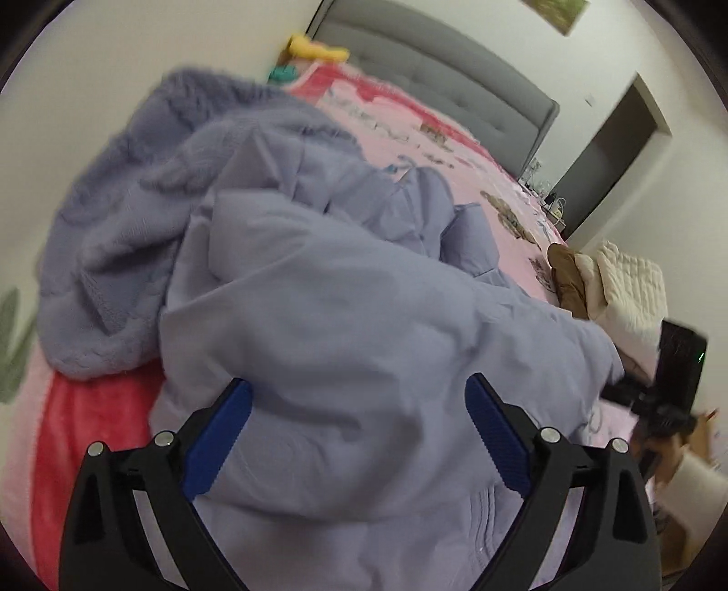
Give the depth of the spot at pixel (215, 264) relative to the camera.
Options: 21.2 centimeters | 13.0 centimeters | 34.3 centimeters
13.0 centimeters
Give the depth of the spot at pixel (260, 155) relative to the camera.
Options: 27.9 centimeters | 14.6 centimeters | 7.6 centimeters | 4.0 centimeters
14.6 centimeters
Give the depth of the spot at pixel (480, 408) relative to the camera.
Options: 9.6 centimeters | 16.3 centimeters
9.6 centimeters
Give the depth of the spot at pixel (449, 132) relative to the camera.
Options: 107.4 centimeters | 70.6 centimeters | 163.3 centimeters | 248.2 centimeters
107.4 centimeters
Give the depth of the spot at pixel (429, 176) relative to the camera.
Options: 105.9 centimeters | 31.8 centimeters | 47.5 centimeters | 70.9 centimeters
31.8 centimeters
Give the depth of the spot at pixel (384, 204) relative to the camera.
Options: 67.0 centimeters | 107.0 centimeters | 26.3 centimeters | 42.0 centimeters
26.3 centimeters
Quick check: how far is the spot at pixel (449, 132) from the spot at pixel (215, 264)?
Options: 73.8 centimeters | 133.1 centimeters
133.1 centimeters
